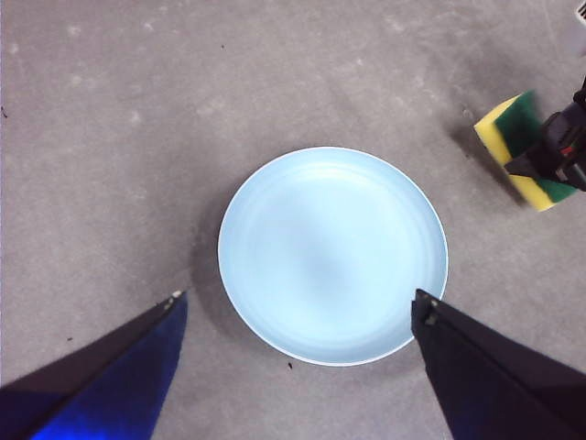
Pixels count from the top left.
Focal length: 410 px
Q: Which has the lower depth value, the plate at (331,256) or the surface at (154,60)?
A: The plate at (331,256).
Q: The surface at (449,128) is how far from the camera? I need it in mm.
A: 453 millimeters.
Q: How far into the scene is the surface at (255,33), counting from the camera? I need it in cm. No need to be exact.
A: 49 centimeters.
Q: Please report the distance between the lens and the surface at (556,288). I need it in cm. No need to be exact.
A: 39 centimeters.
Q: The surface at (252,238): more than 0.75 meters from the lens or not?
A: No.
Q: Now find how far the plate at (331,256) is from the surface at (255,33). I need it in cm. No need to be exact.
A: 29 centimeters.
